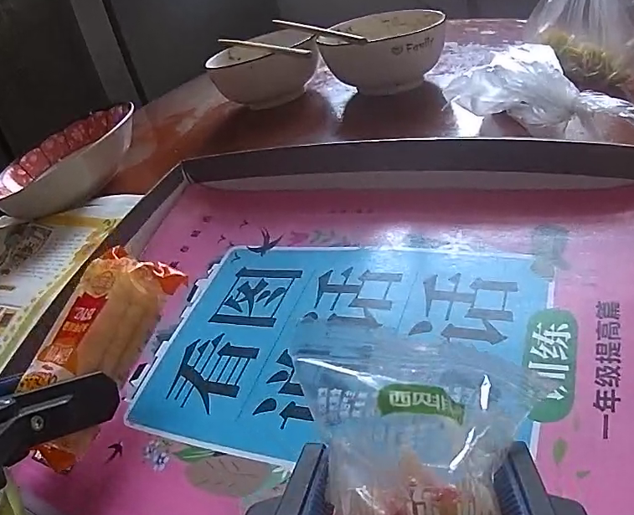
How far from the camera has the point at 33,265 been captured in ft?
1.230

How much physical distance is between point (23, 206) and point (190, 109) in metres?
0.229

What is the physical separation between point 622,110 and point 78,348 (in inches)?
11.07

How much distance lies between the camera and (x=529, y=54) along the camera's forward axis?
0.975ft

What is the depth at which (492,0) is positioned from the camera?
1.075 meters

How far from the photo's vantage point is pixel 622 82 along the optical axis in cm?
34.4

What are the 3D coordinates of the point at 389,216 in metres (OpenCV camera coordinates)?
(0.036, -0.021, 0.260)

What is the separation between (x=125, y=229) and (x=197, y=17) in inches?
36.03

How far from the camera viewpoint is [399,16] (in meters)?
0.462

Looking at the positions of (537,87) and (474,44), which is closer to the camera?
(537,87)

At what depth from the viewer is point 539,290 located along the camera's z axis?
191 millimetres

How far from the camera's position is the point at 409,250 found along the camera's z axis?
23.2 centimetres

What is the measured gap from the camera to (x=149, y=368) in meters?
0.227

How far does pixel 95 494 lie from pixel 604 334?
20.9 cm

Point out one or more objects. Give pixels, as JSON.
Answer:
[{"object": "clear snack packet", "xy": [423, 492]}]

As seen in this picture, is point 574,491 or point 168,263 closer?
point 574,491

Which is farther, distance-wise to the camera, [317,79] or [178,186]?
[317,79]

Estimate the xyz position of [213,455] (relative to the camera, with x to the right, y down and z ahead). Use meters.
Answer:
(-0.041, 0.071, 0.178)
